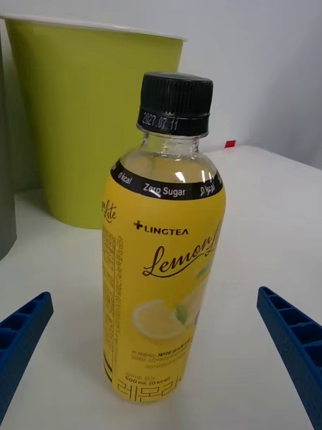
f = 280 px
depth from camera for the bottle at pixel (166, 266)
About 0.127m
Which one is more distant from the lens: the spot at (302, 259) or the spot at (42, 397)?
The spot at (302, 259)
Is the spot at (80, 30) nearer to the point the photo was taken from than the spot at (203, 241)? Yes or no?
No
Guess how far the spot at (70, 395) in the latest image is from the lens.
About 0.193m
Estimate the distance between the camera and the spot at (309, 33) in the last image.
About 0.701m
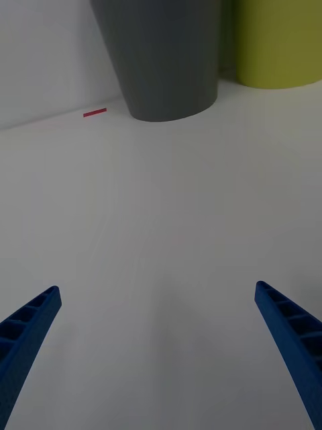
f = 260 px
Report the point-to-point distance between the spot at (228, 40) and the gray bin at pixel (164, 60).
About 0.229m
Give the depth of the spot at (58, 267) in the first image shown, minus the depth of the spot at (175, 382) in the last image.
0.151m
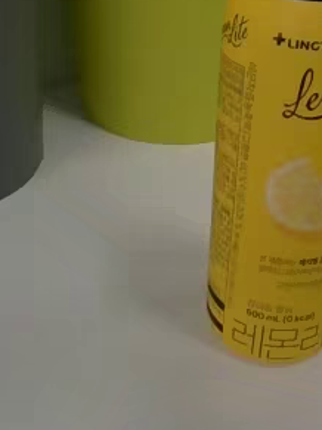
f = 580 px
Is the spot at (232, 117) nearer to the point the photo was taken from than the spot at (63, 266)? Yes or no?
Yes
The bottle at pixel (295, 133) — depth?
About 0.199m
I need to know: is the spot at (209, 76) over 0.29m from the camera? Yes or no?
Yes
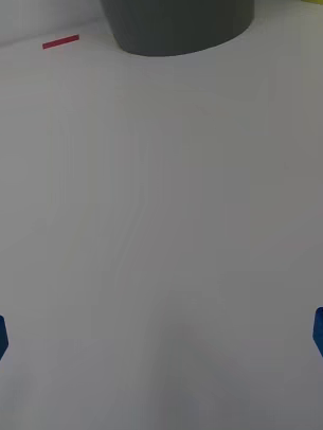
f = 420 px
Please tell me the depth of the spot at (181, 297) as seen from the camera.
About 0.207m
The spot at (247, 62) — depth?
About 0.373m
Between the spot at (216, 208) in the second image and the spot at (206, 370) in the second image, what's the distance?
About 0.139m
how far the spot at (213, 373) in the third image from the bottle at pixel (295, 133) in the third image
About 0.119m
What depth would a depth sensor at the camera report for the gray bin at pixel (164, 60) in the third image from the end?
About 0.351m
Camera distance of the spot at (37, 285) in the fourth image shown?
About 0.230m
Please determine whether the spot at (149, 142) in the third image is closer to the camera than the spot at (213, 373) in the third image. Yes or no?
No
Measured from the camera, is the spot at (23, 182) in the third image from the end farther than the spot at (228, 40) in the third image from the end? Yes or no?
No
